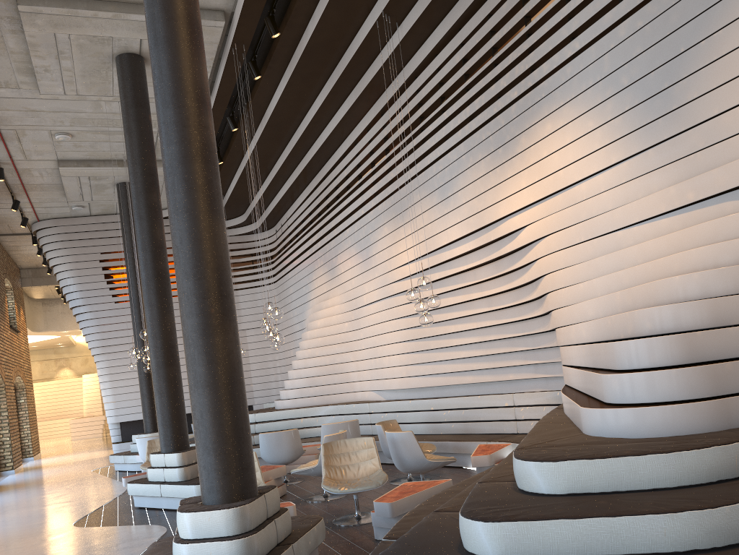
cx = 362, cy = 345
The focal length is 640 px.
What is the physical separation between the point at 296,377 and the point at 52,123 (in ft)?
19.7

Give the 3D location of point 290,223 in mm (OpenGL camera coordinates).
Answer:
(-1679, 2874, -14914)

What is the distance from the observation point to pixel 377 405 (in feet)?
33.6

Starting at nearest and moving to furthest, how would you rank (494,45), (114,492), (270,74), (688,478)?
1. (688,478)
2. (494,45)
3. (270,74)
4. (114,492)

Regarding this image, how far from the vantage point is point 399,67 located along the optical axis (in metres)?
8.54

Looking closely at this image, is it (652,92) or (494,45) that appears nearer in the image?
(652,92)

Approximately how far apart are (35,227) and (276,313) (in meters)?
10.7

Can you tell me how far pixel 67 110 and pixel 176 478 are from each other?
628 centimetres

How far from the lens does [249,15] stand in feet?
25.7

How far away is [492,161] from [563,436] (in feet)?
13.0

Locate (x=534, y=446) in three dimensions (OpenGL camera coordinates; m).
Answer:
(0.97, -0.56, -3.57)

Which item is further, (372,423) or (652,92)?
(372,423)

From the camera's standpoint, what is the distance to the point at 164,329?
27.3ft

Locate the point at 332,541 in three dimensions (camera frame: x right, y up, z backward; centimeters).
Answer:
(-26, -171, -560)

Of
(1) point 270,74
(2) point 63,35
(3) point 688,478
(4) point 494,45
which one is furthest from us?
(1) point 270,74

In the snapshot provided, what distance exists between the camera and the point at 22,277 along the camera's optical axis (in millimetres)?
20891

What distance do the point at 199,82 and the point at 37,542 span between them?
5495 mm

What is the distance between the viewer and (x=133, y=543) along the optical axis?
6.50m

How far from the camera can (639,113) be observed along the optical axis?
4969 mm

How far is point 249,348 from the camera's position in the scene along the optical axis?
16632mm

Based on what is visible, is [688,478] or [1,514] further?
[1,514]

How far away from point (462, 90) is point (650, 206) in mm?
3264

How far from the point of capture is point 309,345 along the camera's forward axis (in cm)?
1221
